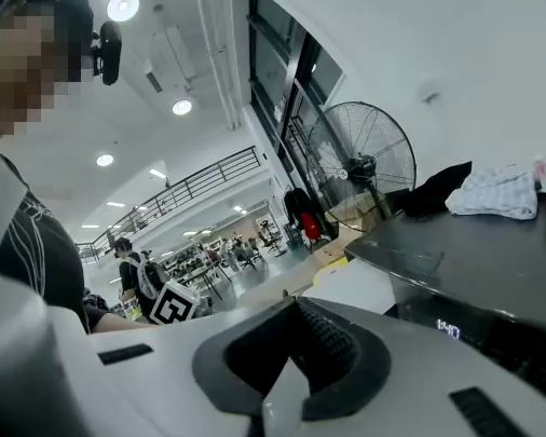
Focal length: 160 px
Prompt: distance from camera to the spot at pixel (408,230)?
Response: ~27.8 centimetres

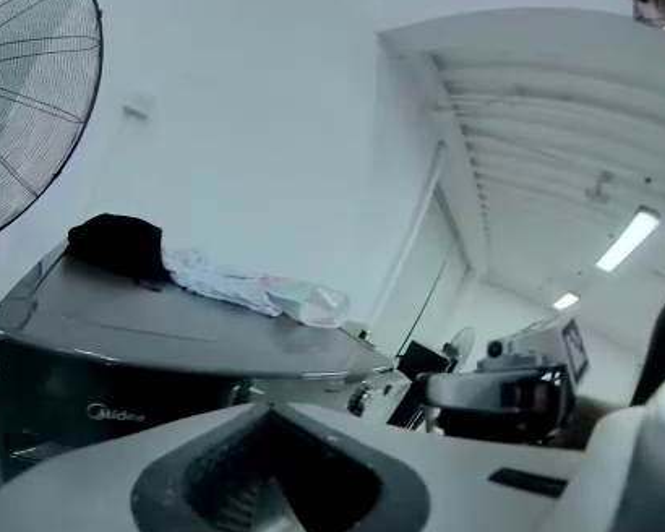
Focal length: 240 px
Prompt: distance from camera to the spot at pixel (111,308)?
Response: ~17.2 centimetres

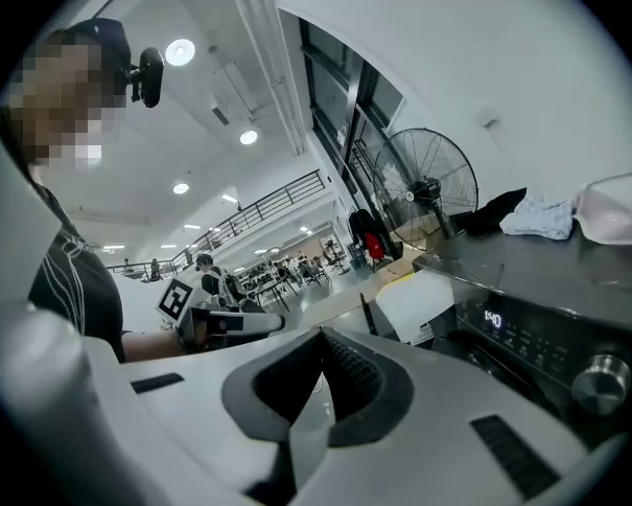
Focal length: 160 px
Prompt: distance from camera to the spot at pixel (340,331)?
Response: ~9.6 centimetres

